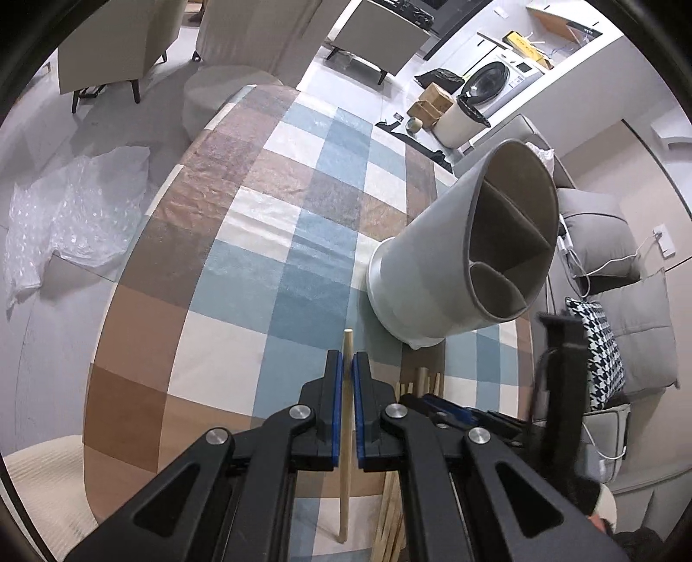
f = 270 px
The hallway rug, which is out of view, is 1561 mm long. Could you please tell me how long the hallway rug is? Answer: 1561 mm
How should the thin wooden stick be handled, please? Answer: Grip it gently so it doesn't snap.
Is the spot at [439, 201] farther from the camera than the divided holder at [467, 255]? Format: JSON Answer: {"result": true}
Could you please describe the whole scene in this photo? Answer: A gripper holds a thin wooden stick over a table with a checked cloth, where more sticks lie near a pale divided holder tipped on its side. Behind the table are grey cushions, a houndstooth cushion and a front-loading washing machine. Clear plastic wrapping lies on the light tiled floor to the left.
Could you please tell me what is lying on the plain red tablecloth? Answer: The cloth is checked blue, brown and white, not plain red.
